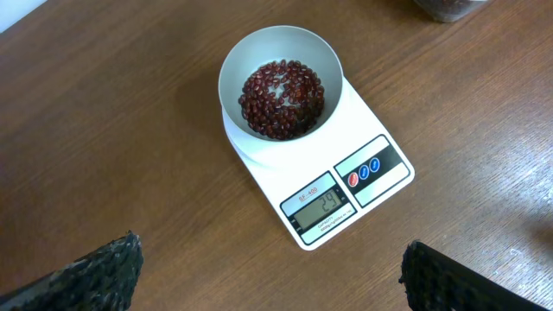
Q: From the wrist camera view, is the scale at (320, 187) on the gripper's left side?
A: No.
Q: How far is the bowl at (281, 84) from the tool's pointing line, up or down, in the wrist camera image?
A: Should be 0.7 cm up.
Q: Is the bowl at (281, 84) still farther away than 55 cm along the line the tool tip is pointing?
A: No.
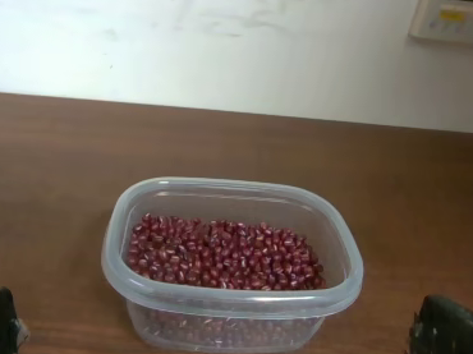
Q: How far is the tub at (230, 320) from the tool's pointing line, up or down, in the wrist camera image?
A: Should be 11.7 cm down.
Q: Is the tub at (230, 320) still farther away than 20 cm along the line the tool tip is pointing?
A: No.
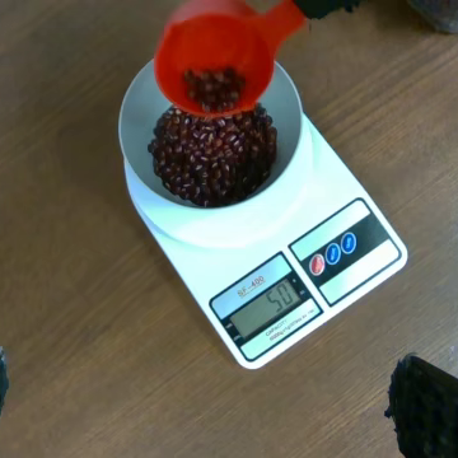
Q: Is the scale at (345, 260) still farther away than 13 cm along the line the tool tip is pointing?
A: Yes.
